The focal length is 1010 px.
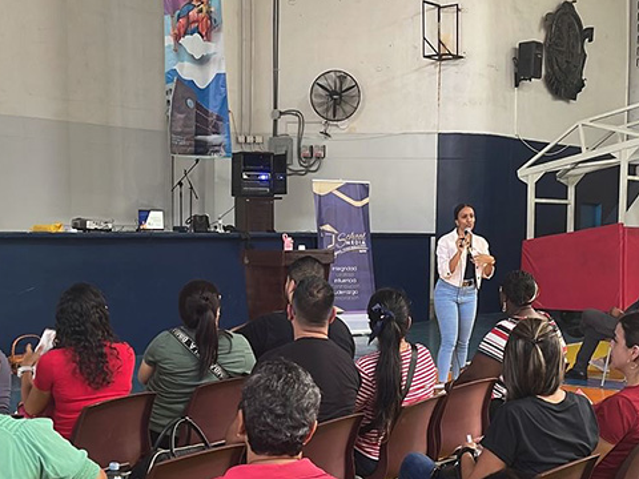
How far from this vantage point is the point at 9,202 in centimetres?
1170

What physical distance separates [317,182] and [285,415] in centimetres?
928

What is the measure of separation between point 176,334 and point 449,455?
1.35 m

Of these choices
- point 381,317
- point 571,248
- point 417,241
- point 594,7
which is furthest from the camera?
point 594,7

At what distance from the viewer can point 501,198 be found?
1353 cm

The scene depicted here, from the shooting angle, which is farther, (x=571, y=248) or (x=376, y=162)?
(x=376, y=162)

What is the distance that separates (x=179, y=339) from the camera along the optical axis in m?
4.60

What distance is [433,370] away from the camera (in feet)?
14.8

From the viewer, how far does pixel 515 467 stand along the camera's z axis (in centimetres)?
319

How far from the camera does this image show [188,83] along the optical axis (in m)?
11.7

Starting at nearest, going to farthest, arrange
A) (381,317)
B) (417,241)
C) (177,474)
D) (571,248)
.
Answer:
(177,474) → (381,317) → (571,248) → (417,241)

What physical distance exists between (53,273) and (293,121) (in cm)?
549

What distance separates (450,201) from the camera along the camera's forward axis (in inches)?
512

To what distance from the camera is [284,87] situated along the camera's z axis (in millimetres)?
13863

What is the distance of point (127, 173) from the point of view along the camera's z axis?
1294cm

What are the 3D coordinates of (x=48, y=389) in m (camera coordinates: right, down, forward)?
(-1.12, 0.63, 4.33)

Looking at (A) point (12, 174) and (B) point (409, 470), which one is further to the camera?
(A) point (12, 174)

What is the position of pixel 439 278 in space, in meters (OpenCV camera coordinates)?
(0.96, 0.31, 8.04)

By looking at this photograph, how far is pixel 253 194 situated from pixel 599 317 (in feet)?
14.7

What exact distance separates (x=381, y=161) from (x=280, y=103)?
1.68 meters

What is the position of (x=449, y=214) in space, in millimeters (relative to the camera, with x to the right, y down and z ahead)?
(1682, -319, 13045)

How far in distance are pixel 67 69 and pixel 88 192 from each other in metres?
1.44
